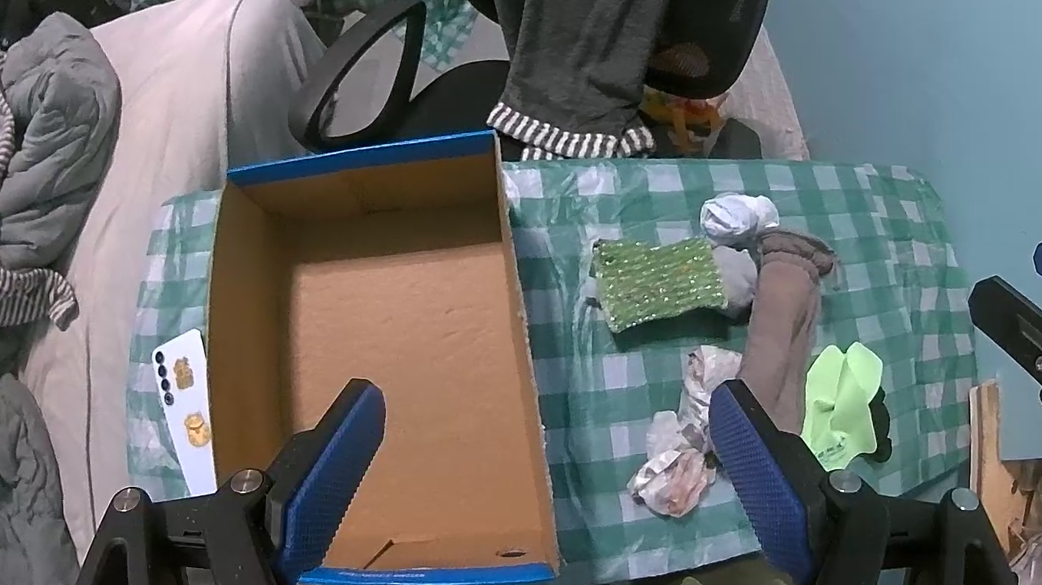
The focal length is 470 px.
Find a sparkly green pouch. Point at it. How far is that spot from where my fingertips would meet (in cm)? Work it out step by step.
Where the fingertips would meet: pixel (543, 378), depth: about 13.1 cm
Sparkly green pouch: pixel (643, 280), depth: about 38.8 cm
Ahead = object depth - fingertip depth = 38.8 - 13.1 = 25.7 cm
Right of the fingertips: about 8.3 cm
Down from the fingertips: about -1.5 cm
Straight-line distance = sqrt(ahead^2 + right^2 + down^2) = sqrt(25.7^2 + 8.3^2 + (-1.5)^2) = 27.0 cm
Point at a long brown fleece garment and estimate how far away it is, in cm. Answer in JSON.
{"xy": [796, 262], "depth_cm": 36.0}
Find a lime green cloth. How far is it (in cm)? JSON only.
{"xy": [843, 380], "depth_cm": 36.6}
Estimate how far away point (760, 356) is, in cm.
33.8
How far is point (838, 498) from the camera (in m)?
0.066
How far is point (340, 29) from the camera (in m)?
1.401
